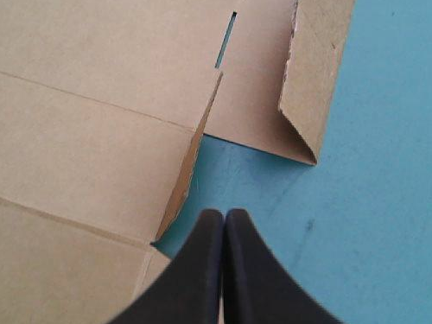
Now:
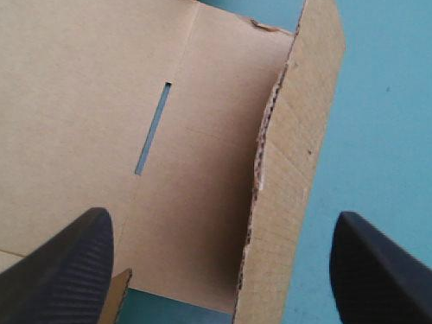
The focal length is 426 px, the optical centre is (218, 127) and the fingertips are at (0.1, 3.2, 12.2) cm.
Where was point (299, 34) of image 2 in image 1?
out of view
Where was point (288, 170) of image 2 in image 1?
[316, 42]
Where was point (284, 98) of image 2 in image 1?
out of view
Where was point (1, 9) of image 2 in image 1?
out of view
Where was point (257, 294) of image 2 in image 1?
[297, 98]
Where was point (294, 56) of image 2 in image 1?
out of view
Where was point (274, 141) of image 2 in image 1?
[303, 11]
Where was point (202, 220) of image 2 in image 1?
[261, 97]
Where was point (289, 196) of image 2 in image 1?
[318, 61]
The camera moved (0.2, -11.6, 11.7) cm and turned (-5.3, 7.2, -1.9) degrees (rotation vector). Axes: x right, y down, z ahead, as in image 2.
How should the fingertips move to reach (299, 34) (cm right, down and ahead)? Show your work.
In image 1: out of view, so can't triangulate
Estimated depth ≈ 19.2 cm
Right of the camera = (x - centre x) * depth / focal length = (299 - 218) * 19.2 / 426 = 3.7 cm
Down from the camera = (y - centre y) * depth / focal length = (34 - 127) * 19.2 / 426 = -4.2 cm
Offset = (right, down, depth) - fingertips = (3.7, -4.2, 19.2) - (0.1, 3.2, 12.2) = (3.6, -7.4, 7.0) cm
Would the fingertips close on that exact spot? no
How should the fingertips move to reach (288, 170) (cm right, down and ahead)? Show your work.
In image 1: (316, 42)
Lens distortion: small
Corrected for the turn = (316, 42) rotated by (5.3, -7.2, 1.9) degrees = (266, 5)
Disparity in y = 5 - 170 = -165 px
Pixels from centre = 5 - 127 = -122 px
Depth = (focal length * move down - pixels from centre * move ahead) / disparity = (426 * (-11.6) - (-122) * 11.7) / (-165) = (-4941.6 - (-1427.4)) / (-165) = -3514.2 / (-165) = 21.3 cm
Right of the camera = (x - centre x) * depth / focal length = (288 - 218) * 21.3 / 426 = 3.5 cm
Down from the camera = (y - centre y) * depth / focal length = (170 - 127) * 21.3 / 426 = 2.1 cm
Offset = (right, down, depth) - fingertips = (3.5, 2.1, 21.3) - (0.1, 3.2, 12.2) = (3.4, -1.1, 9.1) cm
Would the fingertips close on that exact spot? no
